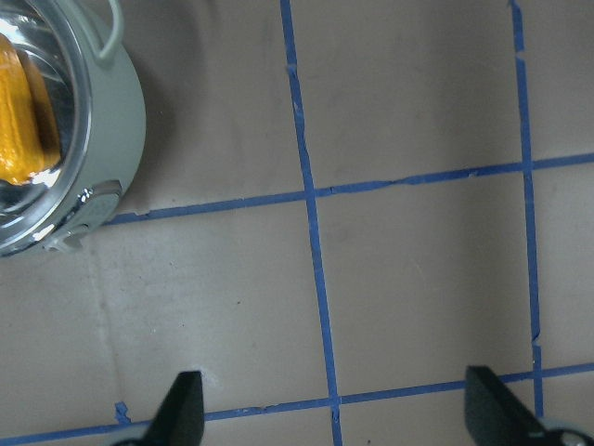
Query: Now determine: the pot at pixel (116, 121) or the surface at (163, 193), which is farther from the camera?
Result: surface at (163, 193)
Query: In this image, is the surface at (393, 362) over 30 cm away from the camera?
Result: yes
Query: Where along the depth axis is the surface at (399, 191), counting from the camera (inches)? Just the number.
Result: 18.4
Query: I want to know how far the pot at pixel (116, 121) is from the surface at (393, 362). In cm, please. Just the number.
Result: 38.2
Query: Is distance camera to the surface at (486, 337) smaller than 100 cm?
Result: yes
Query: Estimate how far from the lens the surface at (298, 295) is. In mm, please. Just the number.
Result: 479
